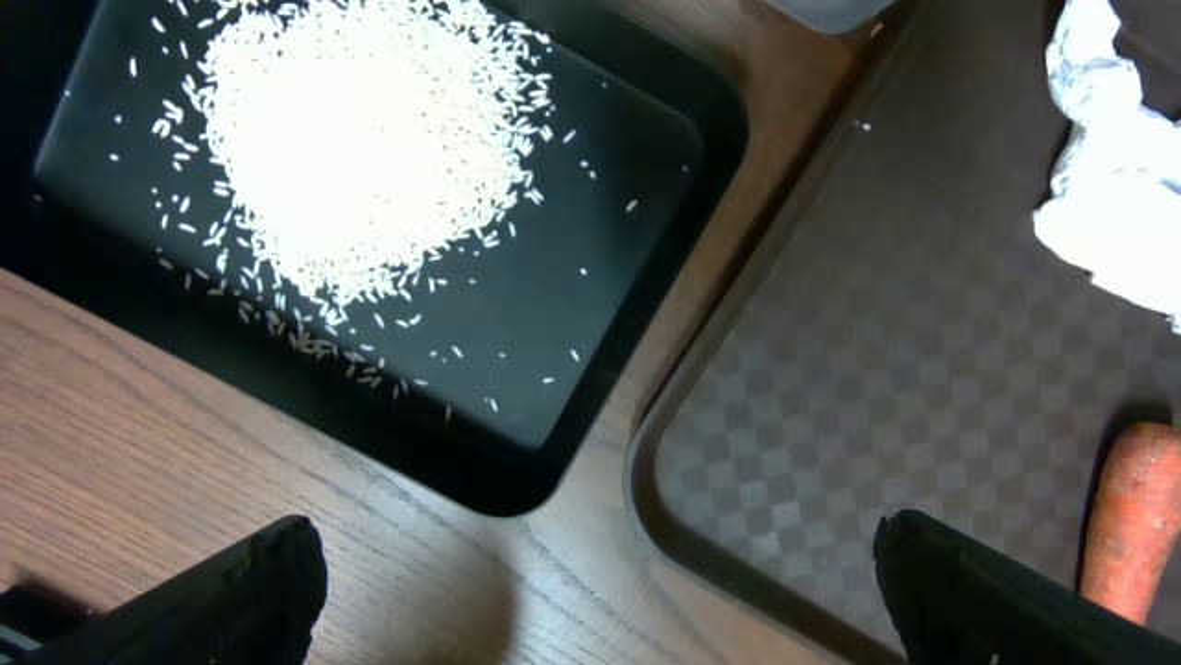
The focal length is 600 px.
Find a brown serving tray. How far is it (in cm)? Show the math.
Position in the image: (868, 370)
Edges: (775, 224), (1100, 435)
Size in pixels = √((1100 - 775)² + (435 - 224)²) = 387 px
True size ≈ 17.4 cm
Distance from the camera = focal length × true size / size in pixels = 600 × 17.4 / 387 = 27.0 cm
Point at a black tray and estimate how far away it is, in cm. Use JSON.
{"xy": [635, 137], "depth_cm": 24.9}
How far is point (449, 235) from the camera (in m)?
0.26
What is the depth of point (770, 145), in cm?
25.0
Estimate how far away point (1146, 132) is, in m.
0.24
